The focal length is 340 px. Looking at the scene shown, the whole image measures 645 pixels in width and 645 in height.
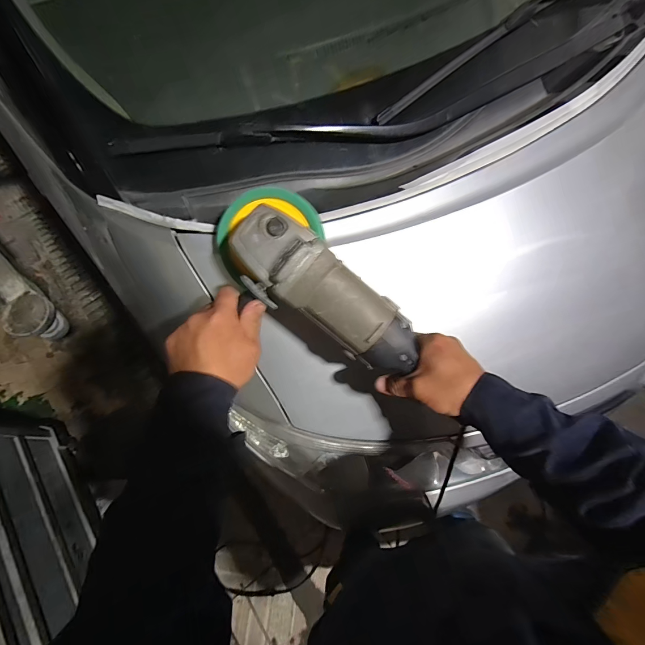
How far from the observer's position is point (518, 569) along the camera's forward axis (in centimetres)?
37.1

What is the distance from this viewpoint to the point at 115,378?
159.0cm

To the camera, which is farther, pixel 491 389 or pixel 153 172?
pixel 153 172

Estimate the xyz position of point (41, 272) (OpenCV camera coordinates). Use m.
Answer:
(-1.473, -0.260, 1.760)

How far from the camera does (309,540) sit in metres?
1.32

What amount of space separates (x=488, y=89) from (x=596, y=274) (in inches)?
29.66

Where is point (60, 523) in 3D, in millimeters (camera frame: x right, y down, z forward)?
(-843, 649, 1084)

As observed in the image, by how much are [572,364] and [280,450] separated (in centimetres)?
113.5

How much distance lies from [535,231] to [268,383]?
107.5 centimetres

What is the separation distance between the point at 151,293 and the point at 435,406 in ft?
1.62

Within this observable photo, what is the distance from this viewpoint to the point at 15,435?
1091mm

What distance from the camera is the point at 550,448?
32.6cm

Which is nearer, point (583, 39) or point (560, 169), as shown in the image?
point (583, 39)

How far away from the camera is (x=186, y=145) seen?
50.2 cm

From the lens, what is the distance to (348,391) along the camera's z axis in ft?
1.81

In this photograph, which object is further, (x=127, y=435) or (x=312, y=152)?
(x=127, y=435)

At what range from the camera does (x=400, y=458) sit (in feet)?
2.15

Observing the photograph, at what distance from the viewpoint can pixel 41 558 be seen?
0.96 m

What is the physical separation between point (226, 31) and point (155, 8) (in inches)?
4.80

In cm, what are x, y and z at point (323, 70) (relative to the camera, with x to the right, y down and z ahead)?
(0.2, -43.9, 58.6)

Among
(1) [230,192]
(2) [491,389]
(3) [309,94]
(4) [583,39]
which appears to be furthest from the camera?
(4) [583,39]

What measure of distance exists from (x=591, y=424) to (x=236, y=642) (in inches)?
59.36

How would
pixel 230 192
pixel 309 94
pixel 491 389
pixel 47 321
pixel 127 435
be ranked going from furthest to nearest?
1. pixel 127 435
2. pixel 47 321
3. pixel 309 94
4. pixel 230 192
5. pixel 491 389
